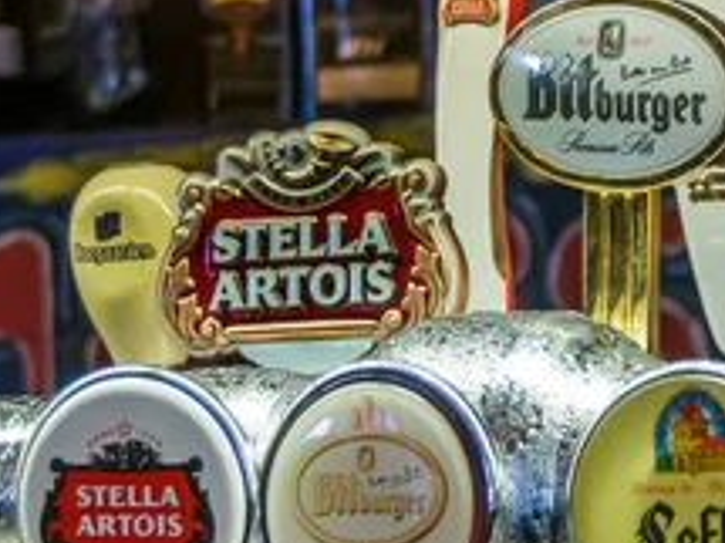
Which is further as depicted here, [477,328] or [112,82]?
[112,82]

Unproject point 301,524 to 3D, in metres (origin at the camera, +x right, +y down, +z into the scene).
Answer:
(-0.01, 0.06, 0.79)

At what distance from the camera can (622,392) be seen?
0.77 metres

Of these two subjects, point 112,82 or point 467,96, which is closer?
point 467,96

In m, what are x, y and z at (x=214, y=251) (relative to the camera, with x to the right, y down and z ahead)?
(-0.04, -0.01, 0.88)

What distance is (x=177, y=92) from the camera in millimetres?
2489

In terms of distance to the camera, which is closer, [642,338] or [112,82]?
[642,338]

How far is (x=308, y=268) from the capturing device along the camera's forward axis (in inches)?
34.2

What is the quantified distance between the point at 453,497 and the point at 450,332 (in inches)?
2.2

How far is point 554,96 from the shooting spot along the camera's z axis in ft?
2.72

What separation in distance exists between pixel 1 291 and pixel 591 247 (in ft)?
4.92

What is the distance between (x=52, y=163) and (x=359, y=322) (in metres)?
1.47

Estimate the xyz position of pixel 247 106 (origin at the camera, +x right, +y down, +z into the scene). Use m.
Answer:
(-0.08, -0.12, 2.33)

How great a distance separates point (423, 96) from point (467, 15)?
4.48 feet

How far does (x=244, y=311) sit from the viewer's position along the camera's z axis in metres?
0.87

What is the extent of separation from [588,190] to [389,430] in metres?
0.10

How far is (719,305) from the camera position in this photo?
2.84 ft

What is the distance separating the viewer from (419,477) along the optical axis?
2.55 ft

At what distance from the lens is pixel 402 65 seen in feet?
7.39

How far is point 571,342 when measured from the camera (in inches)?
31.7

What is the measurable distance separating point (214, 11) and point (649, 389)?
1617mm
